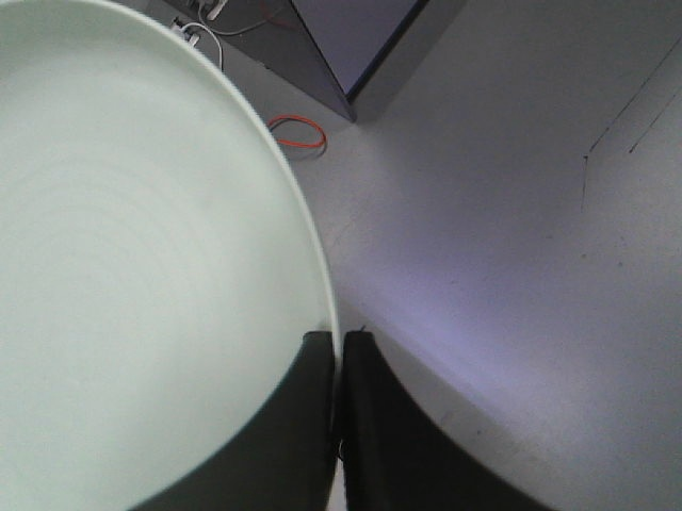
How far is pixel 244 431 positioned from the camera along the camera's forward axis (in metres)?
0.077

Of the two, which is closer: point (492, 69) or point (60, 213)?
point (60, 213)

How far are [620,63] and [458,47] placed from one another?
0.359m

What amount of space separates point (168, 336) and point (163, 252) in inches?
1.00

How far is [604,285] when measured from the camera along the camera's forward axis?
1.043 m

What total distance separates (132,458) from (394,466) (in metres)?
0.120

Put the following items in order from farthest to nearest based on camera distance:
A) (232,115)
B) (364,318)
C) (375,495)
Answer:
(364,318) → (232,115) → (375,495)

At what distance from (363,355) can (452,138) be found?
1.188m

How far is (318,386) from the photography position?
9.0cm

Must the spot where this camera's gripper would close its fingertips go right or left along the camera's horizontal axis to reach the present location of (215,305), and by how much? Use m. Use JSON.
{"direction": "left", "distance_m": 0.036}

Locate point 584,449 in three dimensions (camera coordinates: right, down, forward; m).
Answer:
(0.461, 0.400, 1.001)

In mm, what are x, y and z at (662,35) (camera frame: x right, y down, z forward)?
(688, -430, 1132)

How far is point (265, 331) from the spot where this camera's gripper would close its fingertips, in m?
0.036

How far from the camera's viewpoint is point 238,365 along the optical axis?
152 millimetres

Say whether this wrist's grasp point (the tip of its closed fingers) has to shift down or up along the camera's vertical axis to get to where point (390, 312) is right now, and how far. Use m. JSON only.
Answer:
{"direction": "down", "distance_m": 0.130}

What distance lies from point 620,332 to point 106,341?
1053 mm

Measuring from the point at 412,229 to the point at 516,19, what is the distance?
560mm

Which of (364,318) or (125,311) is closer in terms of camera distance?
(125,311)

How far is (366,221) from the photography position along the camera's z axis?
124.1 cm

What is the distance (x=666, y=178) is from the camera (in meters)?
1.036

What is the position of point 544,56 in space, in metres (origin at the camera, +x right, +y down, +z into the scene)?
(0.465, -0.410, 1.208)

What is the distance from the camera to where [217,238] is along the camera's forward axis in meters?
0.155

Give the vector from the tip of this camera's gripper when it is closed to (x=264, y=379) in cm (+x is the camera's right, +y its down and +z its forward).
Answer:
(-2.1, 1.0, 2.7)

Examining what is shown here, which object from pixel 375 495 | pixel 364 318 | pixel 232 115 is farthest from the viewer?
pixel 364 318

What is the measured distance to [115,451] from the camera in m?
0.161

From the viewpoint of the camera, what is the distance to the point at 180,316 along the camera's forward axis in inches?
6.27

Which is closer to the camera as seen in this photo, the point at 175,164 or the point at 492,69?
the point at 175,164
